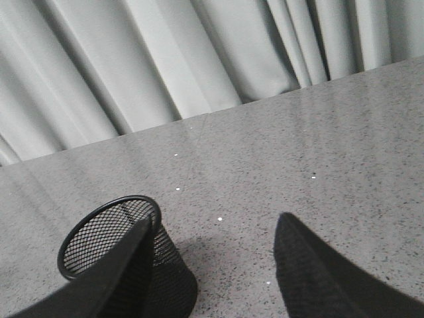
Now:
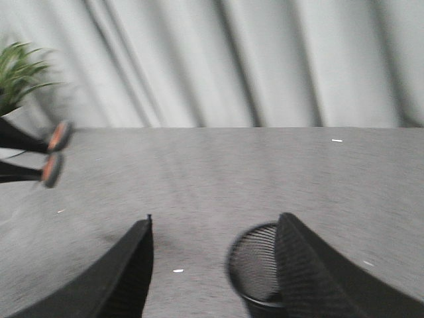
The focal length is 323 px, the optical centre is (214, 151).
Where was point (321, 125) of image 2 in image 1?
[178, 119]
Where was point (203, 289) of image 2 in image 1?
hidden
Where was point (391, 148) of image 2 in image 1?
[235, 122]
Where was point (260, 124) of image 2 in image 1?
[123, 132]
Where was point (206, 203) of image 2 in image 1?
[67, 221]
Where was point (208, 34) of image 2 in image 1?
[38, 48]
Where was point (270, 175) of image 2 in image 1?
[134, 174]
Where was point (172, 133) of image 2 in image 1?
[29, 165]
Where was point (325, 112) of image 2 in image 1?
[178, 105]
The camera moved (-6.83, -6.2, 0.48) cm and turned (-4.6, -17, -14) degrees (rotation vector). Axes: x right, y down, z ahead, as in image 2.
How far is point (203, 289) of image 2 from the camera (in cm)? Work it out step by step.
Match in image 1: hidden, so can't triangulate
Depth: about 39.5 cm
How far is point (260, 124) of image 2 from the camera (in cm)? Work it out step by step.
Match in image 1: (123, 132)
Lens distortion: small
With the camera's turn undone = (123, 132) rotated by (4.6, 17, 14) degrees = (230, 98)
Disparity in x = 230 - 260 = -30 px
Pixels from centre = 230 - 214 = 16 px
Depth = (focal length * move right - pixels from centre * move ahead) / disparity = (323 * (-6.83) - 16 * 0.48) / (-30) = (-2206.09 - 7.68) / (-30) = -2213.77 / (-30) = 73.8 cm
